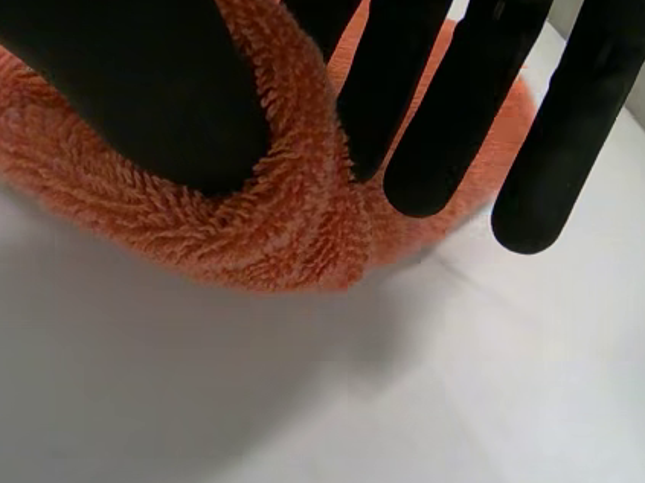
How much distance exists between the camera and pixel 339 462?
138mm

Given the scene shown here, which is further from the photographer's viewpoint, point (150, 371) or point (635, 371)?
point (635, 371)

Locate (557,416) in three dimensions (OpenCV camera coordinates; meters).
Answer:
(0.079, 0.059, 0.198)

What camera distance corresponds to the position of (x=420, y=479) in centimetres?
14.9

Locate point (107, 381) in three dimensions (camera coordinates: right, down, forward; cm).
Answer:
(-4.2, 2.7, 11.9)

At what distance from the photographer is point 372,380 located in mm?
160

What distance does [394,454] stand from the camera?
14.9 centimetres

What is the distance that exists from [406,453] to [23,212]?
0.347 ft

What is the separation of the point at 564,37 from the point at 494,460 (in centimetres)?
58.8

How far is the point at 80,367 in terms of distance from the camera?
0.12 m

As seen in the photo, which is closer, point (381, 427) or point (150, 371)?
point (150, 371)

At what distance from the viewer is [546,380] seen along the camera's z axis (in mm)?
208

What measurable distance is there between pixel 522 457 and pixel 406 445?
46 millimetres

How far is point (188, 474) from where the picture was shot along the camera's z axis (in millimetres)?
117

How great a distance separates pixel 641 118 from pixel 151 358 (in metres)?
0.62

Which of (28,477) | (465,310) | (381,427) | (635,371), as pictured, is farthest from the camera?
(635,371)

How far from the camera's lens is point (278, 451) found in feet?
0.43

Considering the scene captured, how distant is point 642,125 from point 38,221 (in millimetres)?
630

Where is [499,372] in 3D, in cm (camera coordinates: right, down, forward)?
(5.8, 4.3, 19.4)

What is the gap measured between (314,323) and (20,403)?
0.07 meters

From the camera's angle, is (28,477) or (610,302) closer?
(28,477)

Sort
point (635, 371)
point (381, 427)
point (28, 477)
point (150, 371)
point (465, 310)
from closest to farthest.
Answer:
1. point (28, 477)
2. point (150, 371)
3. point (381, 427)
4. point (465, 310)
5. point (635, 371)

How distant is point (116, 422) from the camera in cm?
11.5
